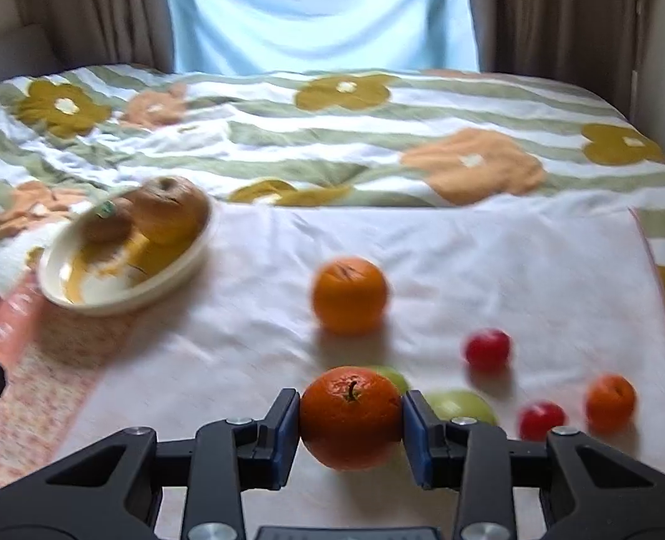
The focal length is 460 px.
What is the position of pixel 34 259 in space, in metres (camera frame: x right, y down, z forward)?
(-0.586, -0.028, 0.781)

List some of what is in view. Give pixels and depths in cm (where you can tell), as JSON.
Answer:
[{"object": "tangerine", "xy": [351, 417], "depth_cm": 12.6}, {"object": "bowl", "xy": [117, 297]}, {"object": "cloth", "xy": [570, 312], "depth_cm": 34.3}, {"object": "red fruit", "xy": [486, 348], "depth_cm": 30.7}, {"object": "loose orange", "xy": [349, 295], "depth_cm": 33.3}, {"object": "green apples", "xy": [463, 405], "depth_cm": 24.7}]

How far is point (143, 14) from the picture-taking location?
4.782 ft

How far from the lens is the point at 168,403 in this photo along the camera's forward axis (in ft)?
1.054

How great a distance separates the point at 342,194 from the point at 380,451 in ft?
2.338

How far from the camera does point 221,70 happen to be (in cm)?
169.1

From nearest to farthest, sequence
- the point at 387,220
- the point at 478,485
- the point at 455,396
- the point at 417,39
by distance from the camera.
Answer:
1. the point at 478,485
2. the point at 455,396
3. the point at 387,220
4. the point at 417,39

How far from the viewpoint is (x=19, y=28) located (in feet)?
4.429

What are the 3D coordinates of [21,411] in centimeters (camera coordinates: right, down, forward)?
(-26.8, 11.7, 31.9)

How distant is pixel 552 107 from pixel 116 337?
44.92 inches

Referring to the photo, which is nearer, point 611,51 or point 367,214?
point 367,214

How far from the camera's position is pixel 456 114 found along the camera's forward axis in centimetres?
104.1

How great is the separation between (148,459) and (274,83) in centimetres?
132.2

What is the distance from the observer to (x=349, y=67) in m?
1.594

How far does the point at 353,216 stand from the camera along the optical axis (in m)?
0.469

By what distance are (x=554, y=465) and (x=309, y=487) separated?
217mm

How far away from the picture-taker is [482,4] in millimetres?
1261

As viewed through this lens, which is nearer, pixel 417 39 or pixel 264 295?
pixel 264 295
